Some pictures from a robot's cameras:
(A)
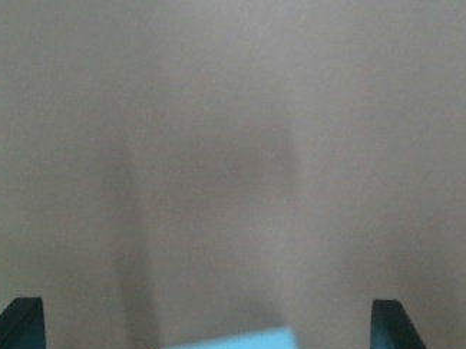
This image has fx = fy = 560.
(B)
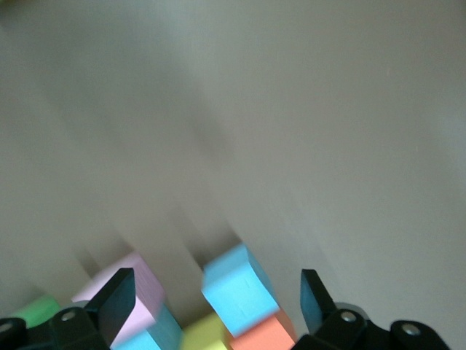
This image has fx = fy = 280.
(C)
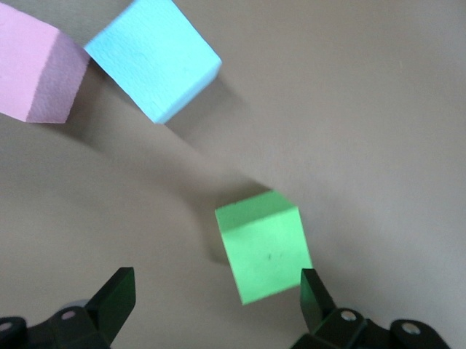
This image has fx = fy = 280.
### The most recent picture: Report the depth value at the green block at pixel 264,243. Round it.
around 8 inches

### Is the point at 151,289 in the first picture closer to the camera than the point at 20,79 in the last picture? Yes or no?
no

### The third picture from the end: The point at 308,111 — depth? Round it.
around 10 inches

